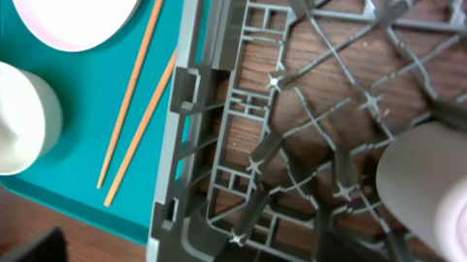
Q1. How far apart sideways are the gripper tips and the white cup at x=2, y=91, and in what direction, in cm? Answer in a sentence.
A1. Lining my fingers up with the white cup at x=2, y=91 takes a sideways move of 22.0 centimetres left.

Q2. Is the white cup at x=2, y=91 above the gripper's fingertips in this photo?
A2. Yes.

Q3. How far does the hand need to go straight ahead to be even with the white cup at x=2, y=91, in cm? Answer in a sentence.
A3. Along the gripper's pointing direction, the white cup at x=2, y=91 lies ahead of the fingertips by 27.1 centimetres.

